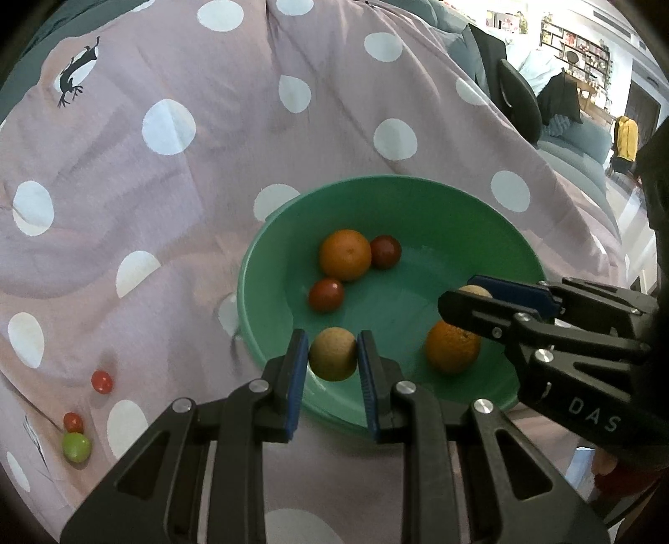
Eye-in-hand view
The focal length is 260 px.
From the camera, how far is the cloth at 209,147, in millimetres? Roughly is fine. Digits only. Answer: 264
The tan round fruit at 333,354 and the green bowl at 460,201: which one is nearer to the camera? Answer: tan round fruit
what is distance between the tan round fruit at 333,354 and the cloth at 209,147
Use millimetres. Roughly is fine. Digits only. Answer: 291
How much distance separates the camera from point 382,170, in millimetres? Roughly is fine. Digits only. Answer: 341
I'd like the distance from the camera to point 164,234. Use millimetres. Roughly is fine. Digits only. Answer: 264
